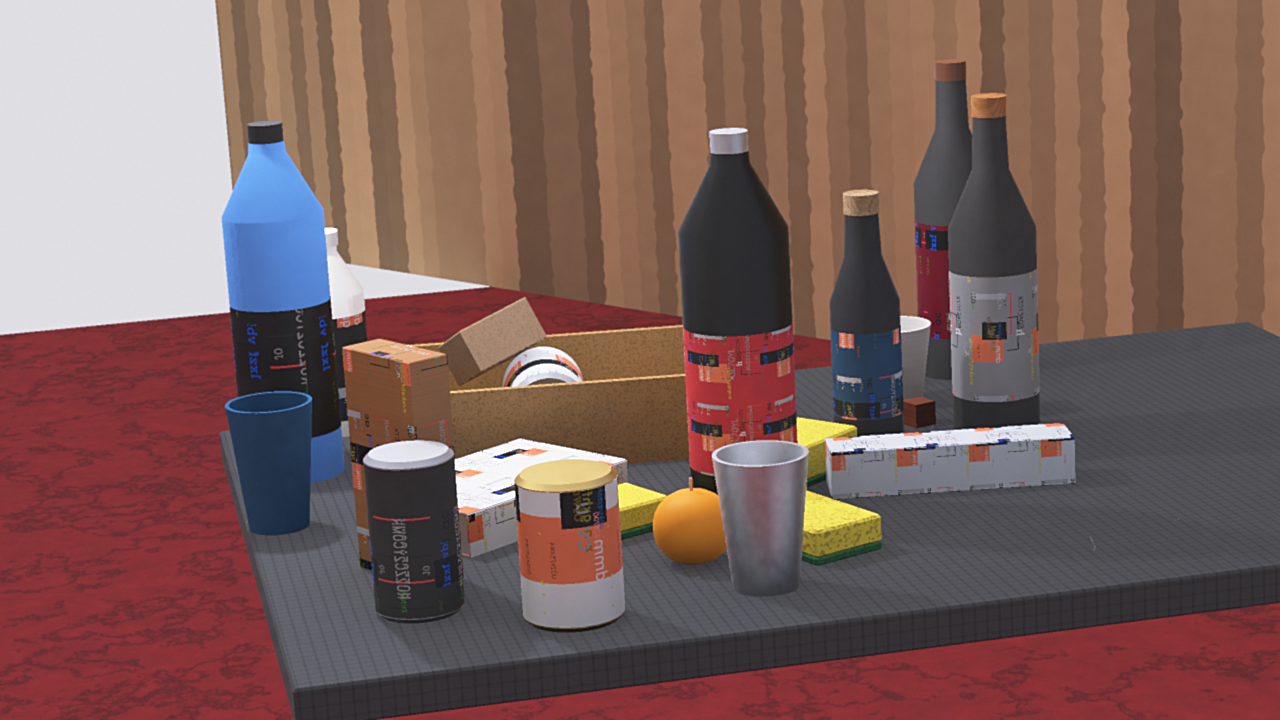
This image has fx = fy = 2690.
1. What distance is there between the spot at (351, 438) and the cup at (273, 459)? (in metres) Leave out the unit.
0.13
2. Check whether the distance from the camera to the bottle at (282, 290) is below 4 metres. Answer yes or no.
Yes.
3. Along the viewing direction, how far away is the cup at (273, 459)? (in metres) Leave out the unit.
2.17
